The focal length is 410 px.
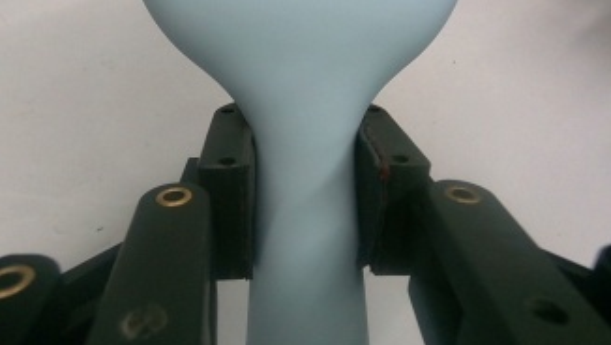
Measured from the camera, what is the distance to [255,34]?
0.077m

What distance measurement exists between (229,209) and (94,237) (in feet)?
0.309

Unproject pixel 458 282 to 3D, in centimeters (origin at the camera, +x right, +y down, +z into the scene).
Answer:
(2.3, 1.7, 6.4)

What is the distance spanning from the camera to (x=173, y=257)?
0.196 ft

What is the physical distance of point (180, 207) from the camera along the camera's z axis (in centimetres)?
7.1

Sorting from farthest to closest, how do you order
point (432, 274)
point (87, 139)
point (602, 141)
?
point (602, 141)
point (87, 139)
point (432, 274)

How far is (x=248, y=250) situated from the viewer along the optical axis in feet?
0.268

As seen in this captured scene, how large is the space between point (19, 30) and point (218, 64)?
15.5cm

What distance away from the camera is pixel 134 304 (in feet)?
0.169

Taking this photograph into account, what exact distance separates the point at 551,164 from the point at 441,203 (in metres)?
0.174

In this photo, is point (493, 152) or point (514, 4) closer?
point (493, 152)

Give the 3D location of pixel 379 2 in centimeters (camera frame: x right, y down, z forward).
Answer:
(1.4, -3.1, 7.5)

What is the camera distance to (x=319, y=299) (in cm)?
8.3

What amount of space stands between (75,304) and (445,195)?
6.6 centimetres

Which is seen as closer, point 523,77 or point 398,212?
point 398,212

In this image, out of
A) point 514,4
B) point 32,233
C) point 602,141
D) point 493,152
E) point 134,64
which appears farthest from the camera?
point 514,4

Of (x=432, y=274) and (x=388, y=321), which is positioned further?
(x=388, y=321)

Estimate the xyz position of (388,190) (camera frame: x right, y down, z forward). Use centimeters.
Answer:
(1.6, 0.3, 8.0)

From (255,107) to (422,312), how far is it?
5.3cm

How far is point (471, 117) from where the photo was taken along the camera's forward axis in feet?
0.718

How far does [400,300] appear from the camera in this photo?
0.164 m

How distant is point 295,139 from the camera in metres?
0.087

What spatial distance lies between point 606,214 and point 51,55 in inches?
10.84
